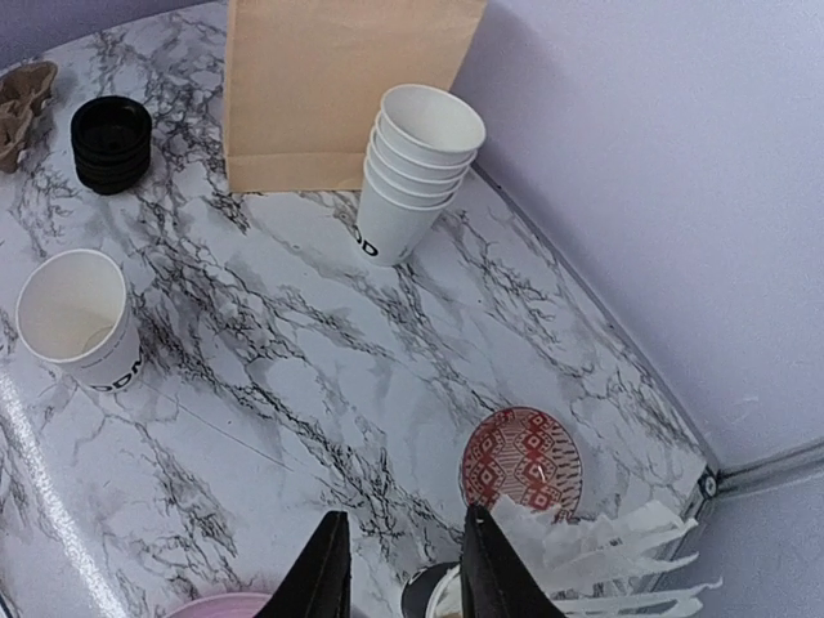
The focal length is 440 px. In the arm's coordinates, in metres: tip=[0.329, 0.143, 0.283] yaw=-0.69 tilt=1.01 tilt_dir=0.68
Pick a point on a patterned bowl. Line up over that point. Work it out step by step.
Patterned bowl: pixel (522, 456)
Where the gripper would land: (302, 535)
Offset right in the picture ~ 0.175 m
Offset up in the picture ~ 0.064 m
Picture right, in the arm's axes = (cos(yaw), sin(yaw)) = (cos(-0.69), sin(-0.69)) = (0.771, -0.637)
Picture up, in the arm's axes = (-sin(yaw), cos(yaw)) = (0.637, 0.771)
Move = offset right * picture right + offset up * picture up = 0.175 * (0.771, -0.637) + 0.064 * (0.637, 0.771) = (0.176, -0.062) m
Target = tip + move = (0.329, 0.143) + (0.176, -0.062) = (0.505, 0.081) m
Length of the move = sqrt(0.176**2 + (-0.062)**2) = 0.187 m
Lined up before moving (within 0.02 m)? 0.187 >= 0.02, so no
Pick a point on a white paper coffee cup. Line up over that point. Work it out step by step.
White paper coffee cup: pixel (390, 228)
Where the gripper would land: (302, 535)
Offset right in the picture ~ 0.052 m
Offset up in the picture ~ 0.259 m
Picture right, in the arm's axes = (cos(yaw), sin(yaw)) = (cos(-0.69), sin(-0.69)) = (0.771, -0.637)
Picture up, in the arm's axes = (-sin(yaw), cos(yaw)) = (0.637, 0.771)
Move = offset right * picture right + offset up * picture up = 0.052 * (0.771, -0.637) + 0.259 * (0.637, 0.771) = (0.205, 0.167) m
Target = tip + move = (0.329, 0.143) + (0.205, 0.167) = (0.534, 0.310) m
Length of the move = sqrt(0.205**2 + 0.167**2) = 0.264 m
Lined up before moving (within 0.02 m)? 0.264 >= 0.02, so no
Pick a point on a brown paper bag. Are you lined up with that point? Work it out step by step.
Brown paper bag: pixel (313, 65)
Where the gripper would land: (302, 535)
Offset right in the picture ~ -0.045 m, ignoring height (the point only appears right of the landing spot because of the viewpoint)
Offset up in the picture ~ 0.349 m
Picture right, in the arm's axes = (cos(yaw), sin(yaw)) = (cos(-0.69), sin(-0.69)) = (0.771, -0.637)
Picture up, in the arm's axes = (-sin(yaw), cos(yaw)) = (0.637, 0.771)
Move = offset right * picture right + offset up * picture up = -0.045 * (0.771, -0.637) + 0.349 * (0.637, 0.771) = (0.188, 0.298) m
Target = tip + move = (0.329, 0.143) + (0.188, 0.298) = (0.517, 0.441) m
Length of the move = sqrt(0.188**2 + 0.298**2) = 0.352 m
Lined up (within 0.02 m)? 0.352 >= 0.02, so no
